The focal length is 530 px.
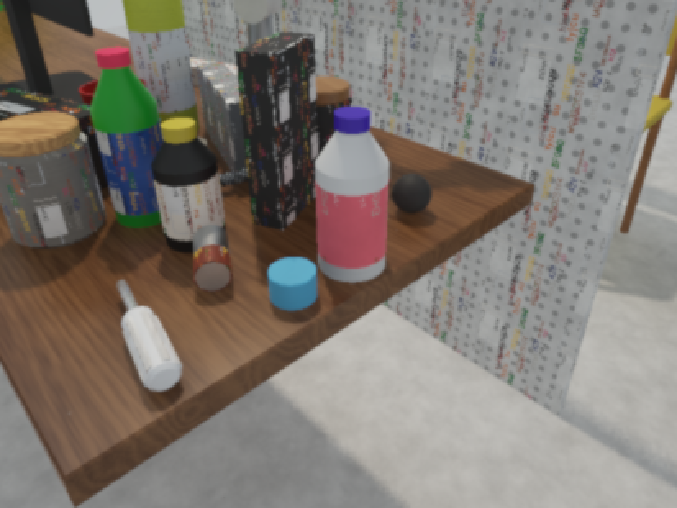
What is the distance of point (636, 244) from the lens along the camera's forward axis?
1712 mm

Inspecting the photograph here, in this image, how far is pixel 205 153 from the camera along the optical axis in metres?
0.487

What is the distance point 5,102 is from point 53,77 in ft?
1.403

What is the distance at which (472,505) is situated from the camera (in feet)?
3.348

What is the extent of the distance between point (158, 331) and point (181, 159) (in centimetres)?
16.0

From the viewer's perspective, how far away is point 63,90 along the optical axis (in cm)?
92.2

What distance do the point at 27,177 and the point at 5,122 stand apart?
75 millimetres

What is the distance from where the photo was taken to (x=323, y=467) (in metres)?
1.084

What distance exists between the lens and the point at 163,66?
700 millimetres

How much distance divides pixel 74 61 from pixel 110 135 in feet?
2.575

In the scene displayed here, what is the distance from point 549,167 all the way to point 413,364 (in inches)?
22.99

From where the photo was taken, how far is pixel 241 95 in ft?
1.586

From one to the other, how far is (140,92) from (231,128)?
0.423ft

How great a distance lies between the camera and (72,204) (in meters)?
0.512

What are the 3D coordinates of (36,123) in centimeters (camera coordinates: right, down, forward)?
(-28.8, -12.5, 50.1)

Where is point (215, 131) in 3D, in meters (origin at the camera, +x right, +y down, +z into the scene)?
(-0.167, -0.166, 0.711)

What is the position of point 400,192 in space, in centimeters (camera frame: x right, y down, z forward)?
(6.5, -6.5, 55.6)

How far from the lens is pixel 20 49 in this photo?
870mm
